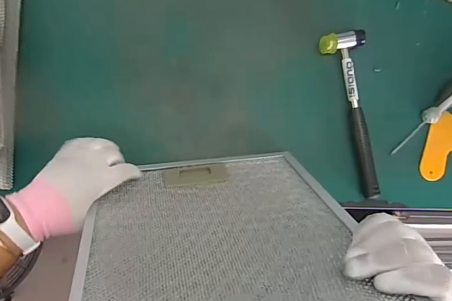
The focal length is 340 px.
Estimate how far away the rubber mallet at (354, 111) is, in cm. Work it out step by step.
Edges: (351, 30), (366, 199)
Real size ≈ 25.1 cm
Size in pixels = √((366 - 351)² + (199 - 30)²) = 170 px
Distance from the camera = focal length · real size / size in pixels = 340 · 25.1 / 170 = 50.2 cm
